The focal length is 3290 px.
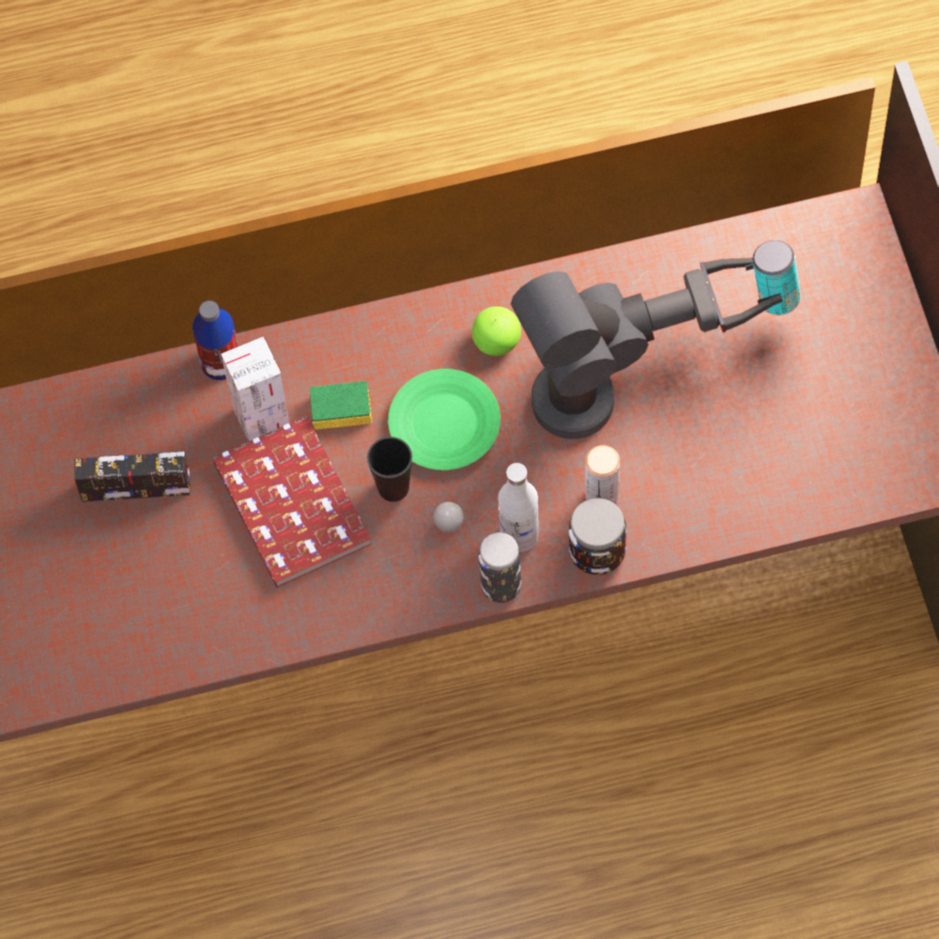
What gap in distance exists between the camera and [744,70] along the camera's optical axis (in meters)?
6.310

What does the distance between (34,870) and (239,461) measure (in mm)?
933

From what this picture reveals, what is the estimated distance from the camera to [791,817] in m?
5.671

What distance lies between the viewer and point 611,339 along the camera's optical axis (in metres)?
5.111

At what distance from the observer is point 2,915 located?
5642 millimetres

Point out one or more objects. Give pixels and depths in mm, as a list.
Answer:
- can [777, 275]: 5114 mm

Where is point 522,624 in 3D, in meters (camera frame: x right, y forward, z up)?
(0.094, 5.839, -0.276)

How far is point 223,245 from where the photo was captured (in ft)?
17.354

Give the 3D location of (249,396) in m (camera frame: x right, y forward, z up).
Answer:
(-0.341, 5.092, 0.113)

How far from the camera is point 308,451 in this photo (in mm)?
5204

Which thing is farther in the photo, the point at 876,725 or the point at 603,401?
the point at 876,725

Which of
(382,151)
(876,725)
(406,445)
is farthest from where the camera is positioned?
(382,151)

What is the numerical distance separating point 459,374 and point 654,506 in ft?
1.254

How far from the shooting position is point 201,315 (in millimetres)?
5135

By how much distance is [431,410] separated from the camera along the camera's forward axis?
206.55 inches

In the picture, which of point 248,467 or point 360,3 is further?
point 360,3

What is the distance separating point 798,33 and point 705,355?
1277mm

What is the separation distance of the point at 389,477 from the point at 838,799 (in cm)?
112.0
